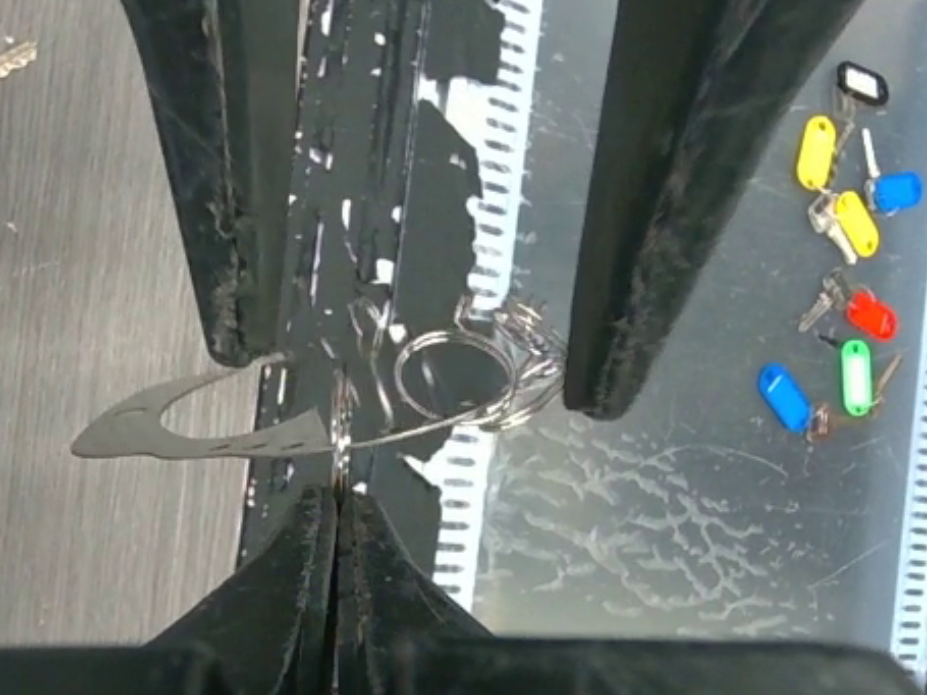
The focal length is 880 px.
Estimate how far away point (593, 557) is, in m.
0.488
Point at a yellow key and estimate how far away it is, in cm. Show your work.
Location: (818, 151)
Opposite edges: (810, 190), (824, 116)
Apparent span = √((824 − 810)² + (190 − 116)²) = 75 px
Actual span ≈ 5.0 cm
Distance from the camera = focal length × actual span / apparent span = 880 × 5.0 / 75 = 58.7 cm
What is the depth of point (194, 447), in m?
0.400
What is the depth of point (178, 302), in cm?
39.6
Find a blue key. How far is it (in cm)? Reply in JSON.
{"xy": [781, 392], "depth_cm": 53.9}
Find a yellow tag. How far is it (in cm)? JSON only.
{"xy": [852, 212], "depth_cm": 56.2}
